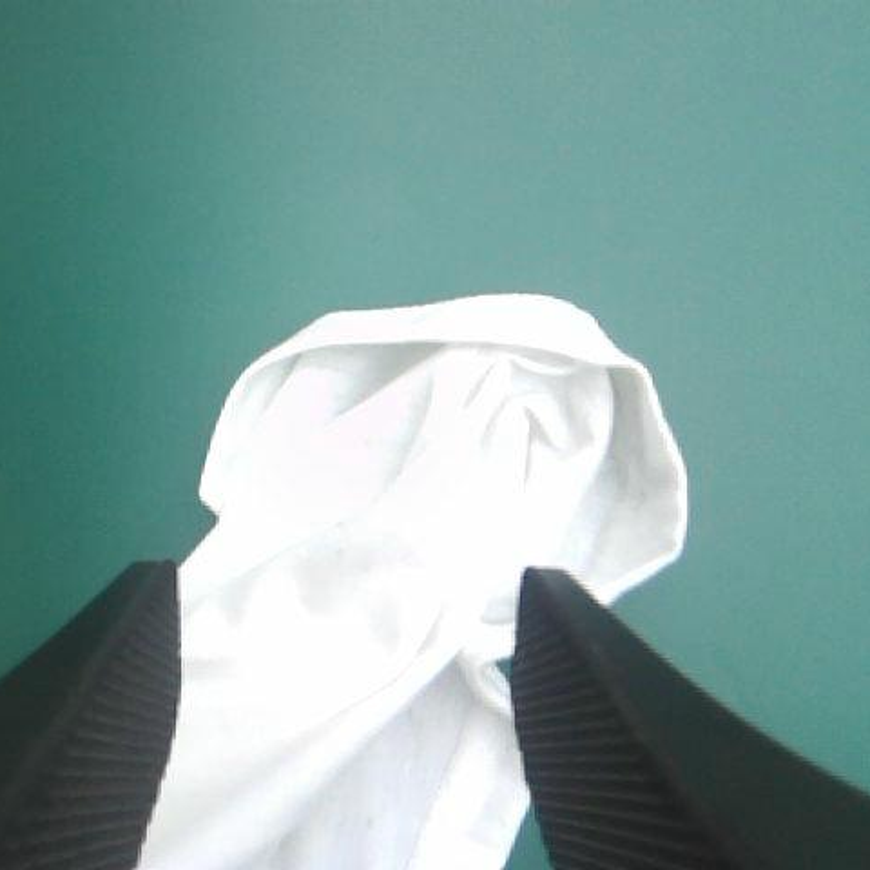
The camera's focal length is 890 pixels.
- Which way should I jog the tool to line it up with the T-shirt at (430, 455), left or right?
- Right
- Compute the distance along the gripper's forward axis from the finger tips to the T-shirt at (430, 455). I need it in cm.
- About 9.3 cm
